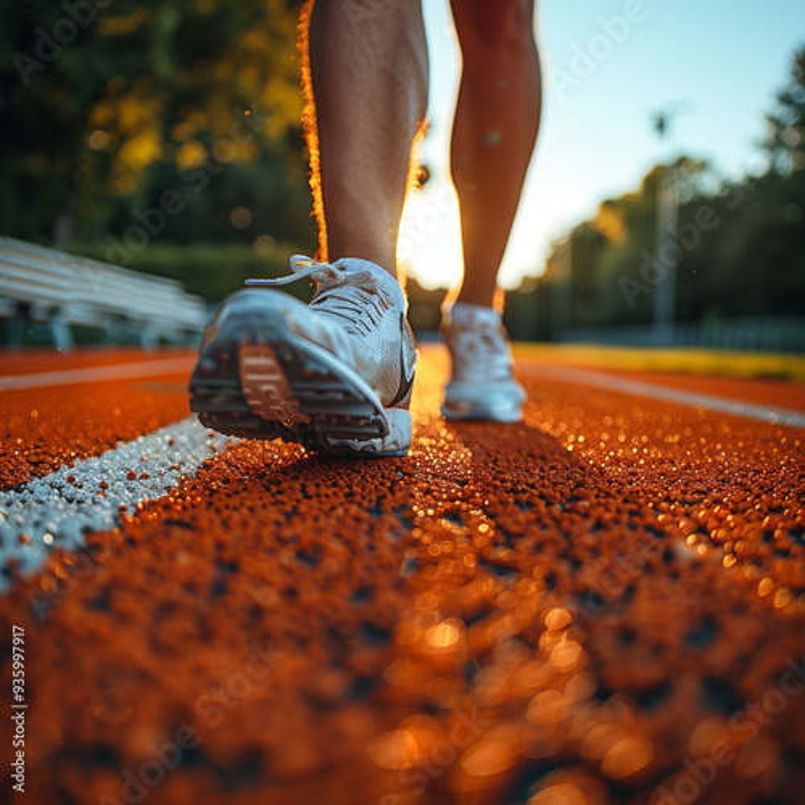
Operator: How far away from the viewer does the white running shoe seen at (313, 363) sit in mm? Number only.
Robot: 777
Operator: How far away from the viewer does the shoe sole seen at (287, 392) sit in mm? Number only.
Robot: 791
Operator: How far away from the viewer does the spot at (280, 375) sit in mm? Number only.
Robot: 783
Operator: How far away from the viewer does the spot at (768, 635) sit in mm? Number only.
Robot: 576
